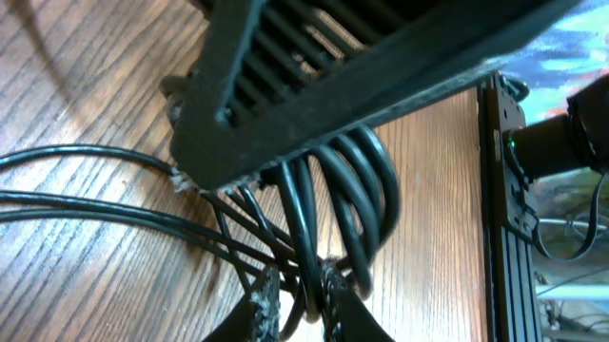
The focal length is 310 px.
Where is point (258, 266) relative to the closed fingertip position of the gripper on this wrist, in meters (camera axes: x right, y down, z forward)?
(-0.027, 0.023, 0.088)

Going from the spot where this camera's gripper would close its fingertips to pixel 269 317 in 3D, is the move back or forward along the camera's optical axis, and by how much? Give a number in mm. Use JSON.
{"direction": "back", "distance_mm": 21}

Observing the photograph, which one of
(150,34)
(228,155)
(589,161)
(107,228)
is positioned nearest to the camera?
(228,155)

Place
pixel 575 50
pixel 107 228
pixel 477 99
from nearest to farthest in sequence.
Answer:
pixel 107 228 → pixel 477 99 → pixel 575 50

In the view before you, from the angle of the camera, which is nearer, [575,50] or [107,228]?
[107,228]

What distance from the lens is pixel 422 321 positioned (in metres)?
0.245

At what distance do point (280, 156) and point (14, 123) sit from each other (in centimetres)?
14.8

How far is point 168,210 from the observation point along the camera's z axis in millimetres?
165

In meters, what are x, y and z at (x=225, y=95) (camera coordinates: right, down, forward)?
(-0.017, -0.016, 0.066)

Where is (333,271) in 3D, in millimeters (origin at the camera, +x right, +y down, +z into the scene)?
(8, 28, 86)

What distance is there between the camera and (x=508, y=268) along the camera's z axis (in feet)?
1.006

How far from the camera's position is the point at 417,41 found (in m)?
0.053

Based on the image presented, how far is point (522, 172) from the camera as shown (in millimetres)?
343

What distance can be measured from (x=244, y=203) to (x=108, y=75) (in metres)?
0.102

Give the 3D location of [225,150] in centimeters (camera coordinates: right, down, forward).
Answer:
(-1.8, -0.5, 6.8)

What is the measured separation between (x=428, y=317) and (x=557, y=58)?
922mm

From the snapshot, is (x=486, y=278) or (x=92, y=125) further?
(x=486, y=278)

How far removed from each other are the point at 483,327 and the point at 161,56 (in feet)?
1.149

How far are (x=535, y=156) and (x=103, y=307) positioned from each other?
0.397m

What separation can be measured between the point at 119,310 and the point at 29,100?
0.352ft

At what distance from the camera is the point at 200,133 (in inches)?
2.71

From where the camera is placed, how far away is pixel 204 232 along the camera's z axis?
16.7cm

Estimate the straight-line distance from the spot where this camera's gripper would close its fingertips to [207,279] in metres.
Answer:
0.090

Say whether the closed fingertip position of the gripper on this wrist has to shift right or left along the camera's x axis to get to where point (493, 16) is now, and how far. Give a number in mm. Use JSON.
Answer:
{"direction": "right", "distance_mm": 30}

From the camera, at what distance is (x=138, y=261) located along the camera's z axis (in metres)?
0.150

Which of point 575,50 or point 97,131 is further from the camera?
point 575,50

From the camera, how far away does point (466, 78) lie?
0.213 feet
